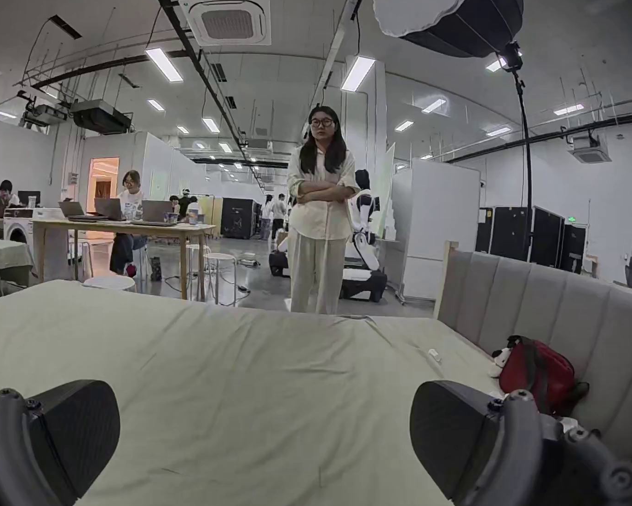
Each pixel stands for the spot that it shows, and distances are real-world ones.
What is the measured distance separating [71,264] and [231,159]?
20.821ft

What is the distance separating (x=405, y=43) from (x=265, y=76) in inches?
144.24

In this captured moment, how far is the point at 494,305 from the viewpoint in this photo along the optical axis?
32.66 inches

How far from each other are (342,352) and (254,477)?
51.8 centimetres

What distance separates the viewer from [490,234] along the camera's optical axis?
392.9 centimetres

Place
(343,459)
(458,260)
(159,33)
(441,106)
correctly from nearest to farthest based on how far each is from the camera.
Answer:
(343,459) → (458,260) → (159,33) → (441,106)

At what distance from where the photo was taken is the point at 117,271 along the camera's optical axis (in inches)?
83.24

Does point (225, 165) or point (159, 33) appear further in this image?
point (225, 165)

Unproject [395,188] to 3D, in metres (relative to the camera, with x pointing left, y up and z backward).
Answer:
(-1.190, 0.935, -3.696)

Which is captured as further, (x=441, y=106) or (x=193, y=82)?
(x=441, y=106)

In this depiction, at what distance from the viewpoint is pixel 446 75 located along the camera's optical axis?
16.789 feet

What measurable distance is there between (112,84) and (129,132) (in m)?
1.624

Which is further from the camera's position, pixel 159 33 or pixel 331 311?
pixel 159 33

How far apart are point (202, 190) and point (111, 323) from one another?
802.9 centimetres

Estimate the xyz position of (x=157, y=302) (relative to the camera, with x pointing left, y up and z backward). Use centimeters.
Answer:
(65.8, -21.3, -94.2)

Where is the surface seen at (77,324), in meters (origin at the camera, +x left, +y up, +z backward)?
(0.767, -0.241, -0.585)

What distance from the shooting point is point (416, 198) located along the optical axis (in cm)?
303.2

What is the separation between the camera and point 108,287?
40.96 inches

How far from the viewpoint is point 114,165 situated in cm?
542.8

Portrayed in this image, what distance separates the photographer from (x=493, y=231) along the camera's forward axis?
12.699ft

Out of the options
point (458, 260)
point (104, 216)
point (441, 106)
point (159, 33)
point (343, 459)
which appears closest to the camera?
point (343, 459)

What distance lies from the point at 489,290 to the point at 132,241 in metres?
2.972

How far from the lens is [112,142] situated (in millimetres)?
5267
